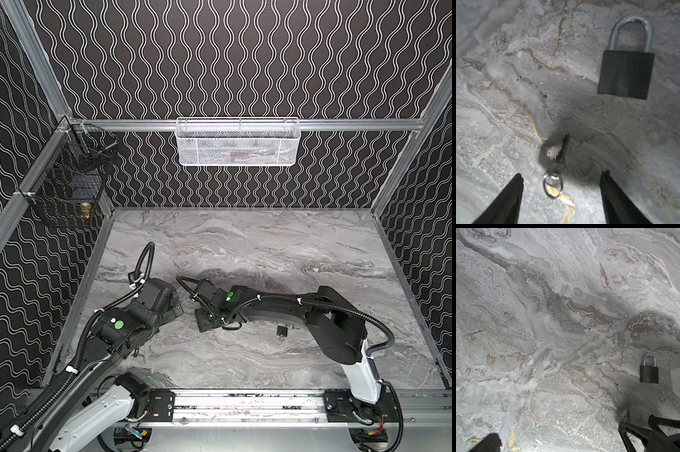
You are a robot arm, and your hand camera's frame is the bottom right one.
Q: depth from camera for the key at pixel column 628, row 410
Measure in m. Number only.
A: 0.268
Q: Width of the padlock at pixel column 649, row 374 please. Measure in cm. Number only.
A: 3.6
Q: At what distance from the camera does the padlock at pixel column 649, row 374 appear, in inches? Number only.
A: 10.8
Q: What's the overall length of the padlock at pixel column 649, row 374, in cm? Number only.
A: 5.2
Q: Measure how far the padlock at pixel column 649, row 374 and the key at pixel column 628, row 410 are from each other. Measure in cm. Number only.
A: 6.9
